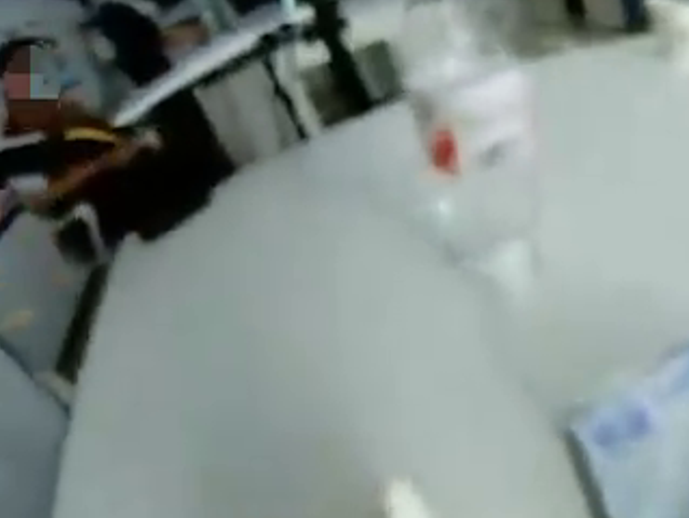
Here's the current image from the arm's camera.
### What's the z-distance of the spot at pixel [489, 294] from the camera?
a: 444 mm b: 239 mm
b

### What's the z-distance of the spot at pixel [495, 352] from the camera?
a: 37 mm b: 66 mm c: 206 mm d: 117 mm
c

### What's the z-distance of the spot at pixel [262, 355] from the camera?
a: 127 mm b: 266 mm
b

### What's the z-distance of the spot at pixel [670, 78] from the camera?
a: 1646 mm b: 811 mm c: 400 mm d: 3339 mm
c

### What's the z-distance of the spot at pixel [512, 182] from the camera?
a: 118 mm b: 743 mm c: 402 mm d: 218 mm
d

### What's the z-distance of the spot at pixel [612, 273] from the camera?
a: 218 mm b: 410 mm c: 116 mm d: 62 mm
a

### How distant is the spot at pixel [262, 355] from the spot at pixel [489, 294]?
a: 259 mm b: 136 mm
b

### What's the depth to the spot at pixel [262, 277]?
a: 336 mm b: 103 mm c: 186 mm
a

